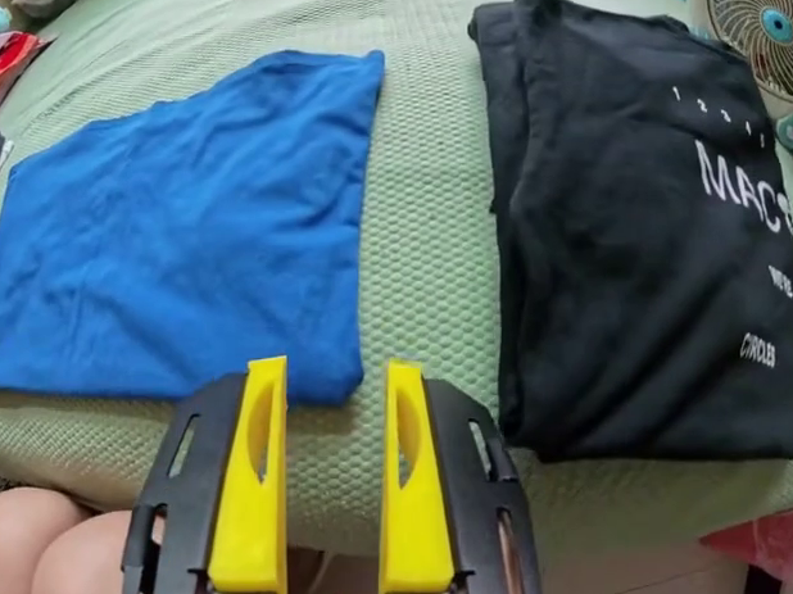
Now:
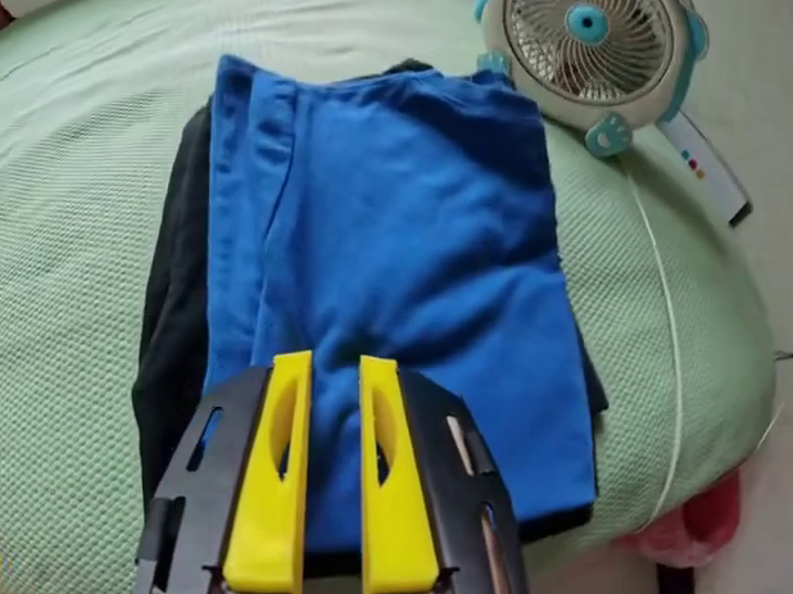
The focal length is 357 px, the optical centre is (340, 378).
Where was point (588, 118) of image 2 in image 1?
[778, 110]
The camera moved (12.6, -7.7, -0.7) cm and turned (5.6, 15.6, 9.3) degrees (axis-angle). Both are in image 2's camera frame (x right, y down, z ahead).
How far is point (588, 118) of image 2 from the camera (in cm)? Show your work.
In image 1: (778, 110)
Lens distortion: too large to triangulate
Estimated depth ≈ 33.3 cm
